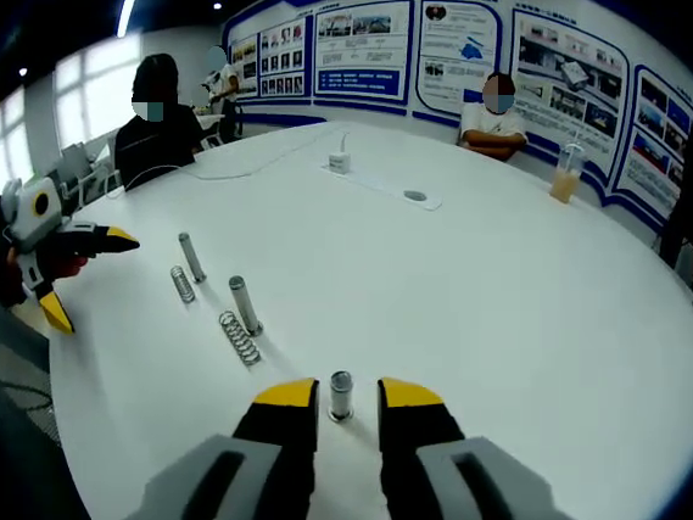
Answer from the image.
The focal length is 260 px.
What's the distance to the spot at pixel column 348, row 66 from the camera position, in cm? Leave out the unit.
200.7
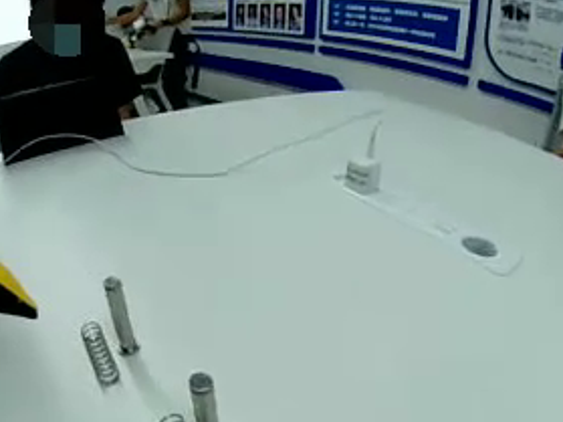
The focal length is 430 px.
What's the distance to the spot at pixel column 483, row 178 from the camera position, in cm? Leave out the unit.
61.0
